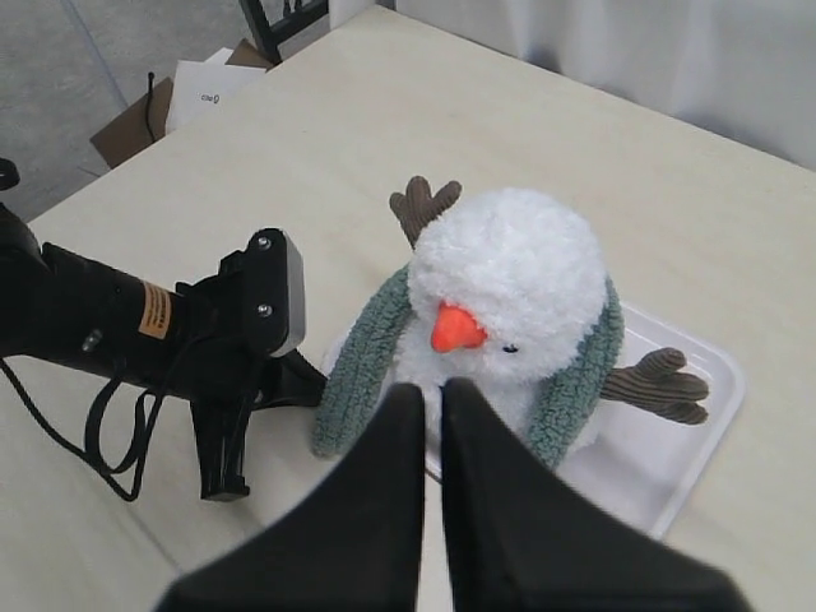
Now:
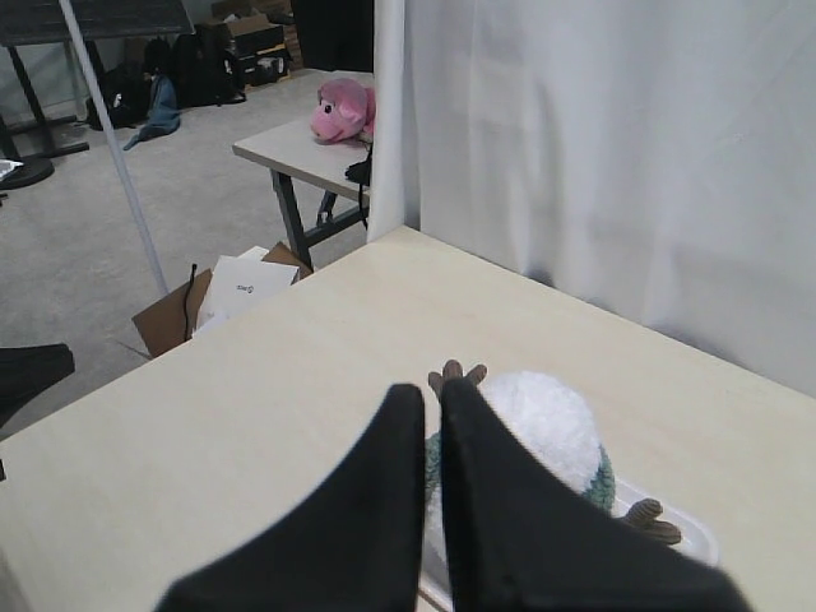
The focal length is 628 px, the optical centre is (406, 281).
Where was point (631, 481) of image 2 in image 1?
[645, 307]
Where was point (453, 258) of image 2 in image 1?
[436, 44]
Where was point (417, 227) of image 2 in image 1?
[392, 6]
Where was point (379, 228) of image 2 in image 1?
[344, 10]
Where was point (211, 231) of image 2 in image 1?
[179, 34]
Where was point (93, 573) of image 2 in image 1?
[29, 434]
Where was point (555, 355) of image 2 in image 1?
[557, 159]
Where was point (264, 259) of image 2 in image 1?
[228, 62]
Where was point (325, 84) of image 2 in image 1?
out of view
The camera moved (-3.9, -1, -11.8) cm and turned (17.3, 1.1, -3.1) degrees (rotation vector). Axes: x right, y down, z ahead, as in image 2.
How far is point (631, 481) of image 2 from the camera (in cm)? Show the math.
In image 1: (645, 307)
Lens distortion: small
With the camera's turn undone = (645, 307) rotated by (-17.3, -1.1, 3.1) degrees = (639, 518)
Disparity in y = 518 - 481 = 37 px
Pixels from centre = 518 - 281 = 237 px
Depth = (focal length * move down - pixels from centre * move ahead) / disparity = (628 * (-1) - 237 * (-11.8)) / 37 = (-628 - (-2796.6)) / 37 = 2168.6 / 37 = 58.6 cm
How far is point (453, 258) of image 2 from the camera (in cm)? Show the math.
In image 1: (436, 44)
Lens distortion: small
With the camera's turn undone = (436, 44) rotated by (-17.3, -1.1, 3.1) degrees = (429, 245)
Disparity in x = 429 - 453 = -24 px
Pixels from centre = 429 - 406 = 23 px
Depth = (focal length * move right - pixels from centre * move ahead) / disparity = (628 * (-3.9) - 23 * (-11.8)) / (-24) = (-2449.2 - (-271.4)) / (-24) = -2177.8 / (-24) = 90.7 cm
